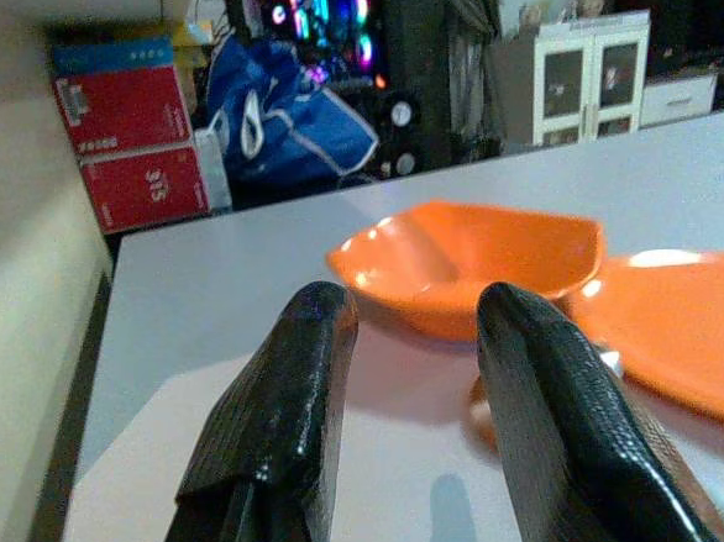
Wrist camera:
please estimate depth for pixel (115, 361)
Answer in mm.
378 mm.
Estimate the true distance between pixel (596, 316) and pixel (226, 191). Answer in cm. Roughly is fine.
59 cm.
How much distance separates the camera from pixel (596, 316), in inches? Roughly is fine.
13 in.
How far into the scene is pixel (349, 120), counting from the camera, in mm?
869 mm.
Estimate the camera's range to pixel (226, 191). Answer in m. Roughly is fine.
0.77 m.
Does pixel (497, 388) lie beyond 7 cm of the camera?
Yes.
